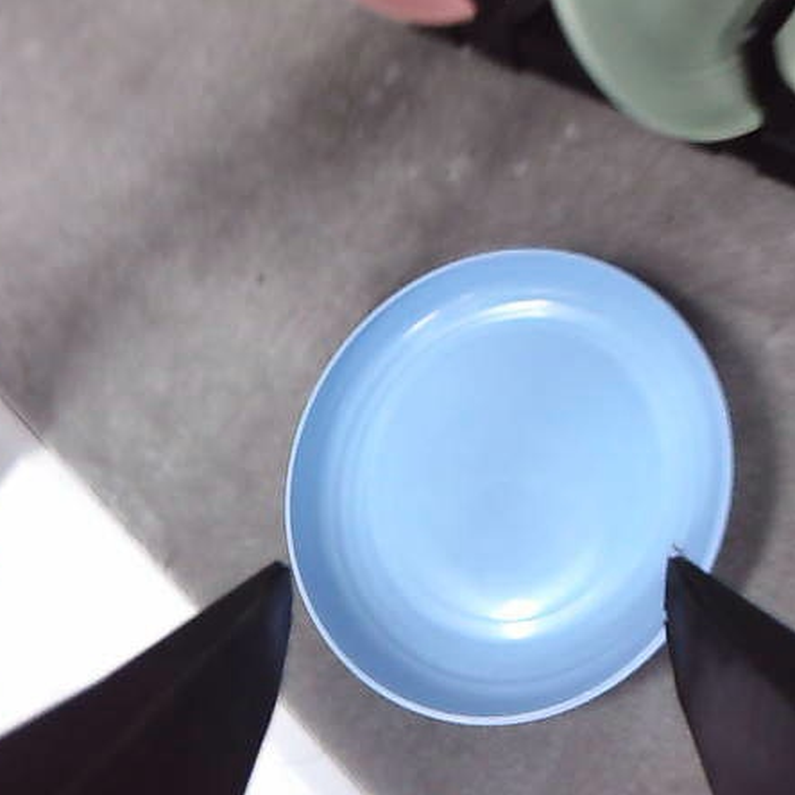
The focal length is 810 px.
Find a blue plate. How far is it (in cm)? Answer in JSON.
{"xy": [512, 477], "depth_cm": 35.2}
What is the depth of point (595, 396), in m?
0.346
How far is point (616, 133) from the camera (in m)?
0.389
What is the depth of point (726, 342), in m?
0.337
